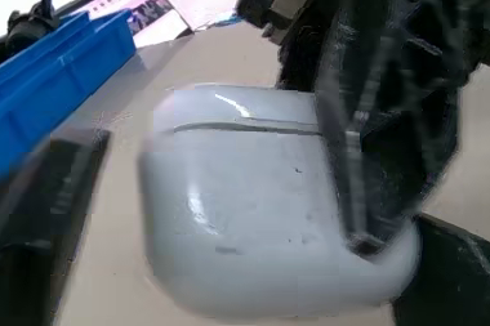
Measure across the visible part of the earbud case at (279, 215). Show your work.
Physical size ≈ 4.0 cm
Opposite edges: (271, 89), (286, 318)
Size in the image = √((286 − 271)² + (318 − 89)²) = 229 px
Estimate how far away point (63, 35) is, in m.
0.57
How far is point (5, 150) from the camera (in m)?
0.44
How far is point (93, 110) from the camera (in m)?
0.54
